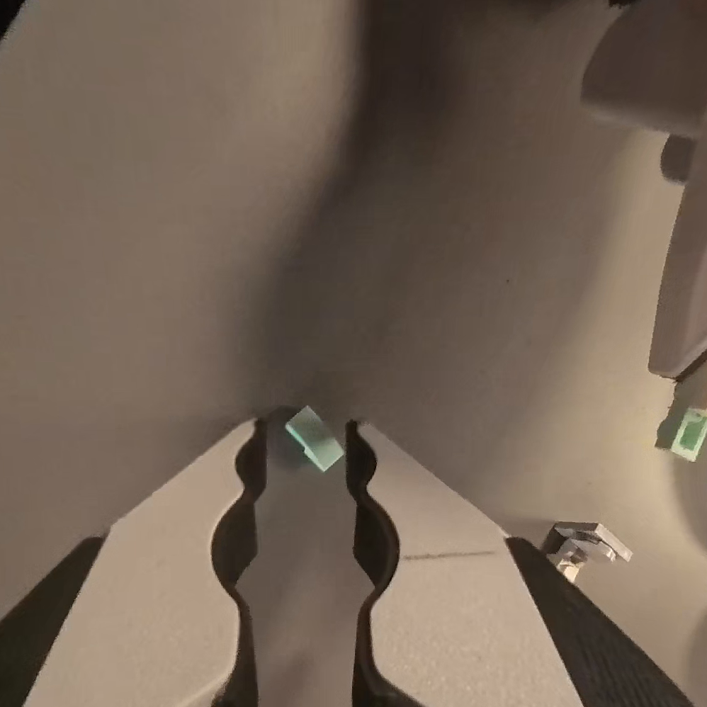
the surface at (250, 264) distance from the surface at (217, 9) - 6 cm
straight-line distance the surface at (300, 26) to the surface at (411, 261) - 7 cm
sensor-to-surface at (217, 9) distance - 17 cm
